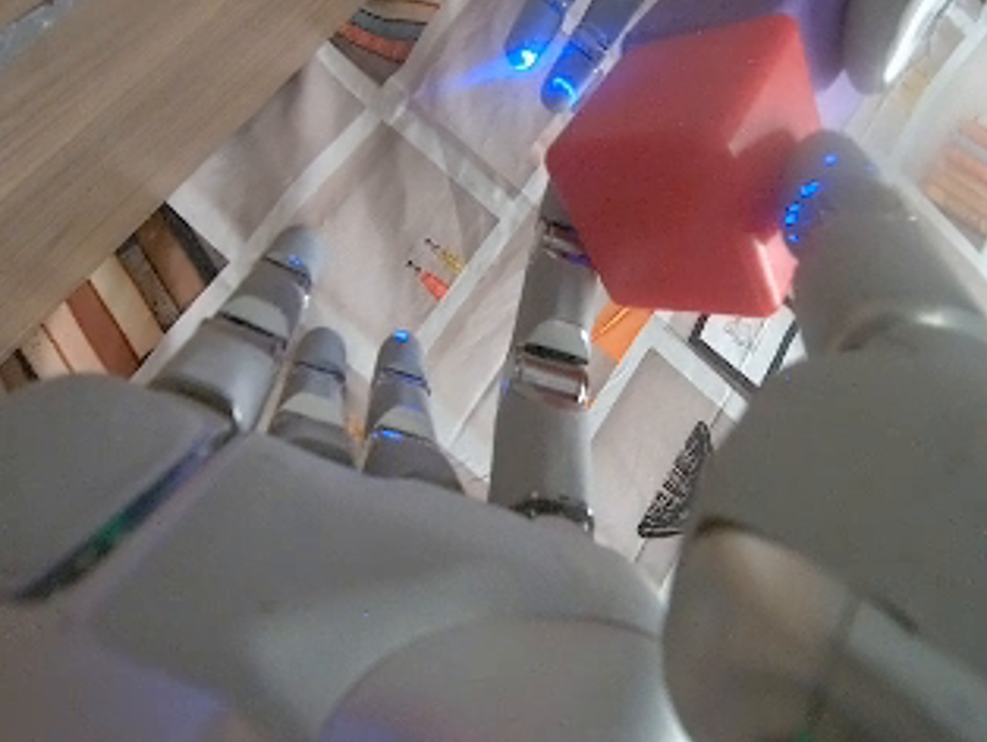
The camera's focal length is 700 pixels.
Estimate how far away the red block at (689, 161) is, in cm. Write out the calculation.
Physical size ≈ 5.7 cm
Opposite edges: (660, 43), (727, 311)
Apparent size = √((727 - 660)² + (311 - 43)²) = 276 px
Depth = focal length · physical size / apparent size = 700 · 5.7 / 276 = 14.5 cm
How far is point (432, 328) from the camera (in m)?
0.60
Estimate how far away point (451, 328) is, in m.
0.60
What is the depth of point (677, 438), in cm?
64.4
